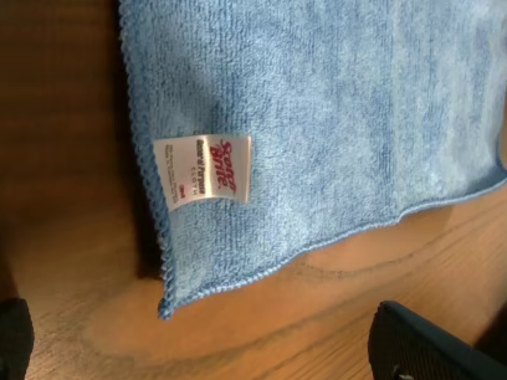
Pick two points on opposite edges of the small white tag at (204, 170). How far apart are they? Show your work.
True size ≈ 2.0 cm
Edges: (201, 136), (207, 198)
Size in pixels = √((207 - 201)² + (198 - 136)²) = 62 px
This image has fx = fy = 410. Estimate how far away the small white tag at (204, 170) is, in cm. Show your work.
Distance = focal length · true size / size in pixels = 410 · 2.0 / 62 = 13.2 cm
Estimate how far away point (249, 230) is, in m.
0.141
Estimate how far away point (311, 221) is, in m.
0.165
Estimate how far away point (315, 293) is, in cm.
17.9
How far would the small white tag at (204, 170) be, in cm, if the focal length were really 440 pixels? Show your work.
Distance = focal length · true size / size in pixels = 440 · 2.0 / 62 = 14.2 cm
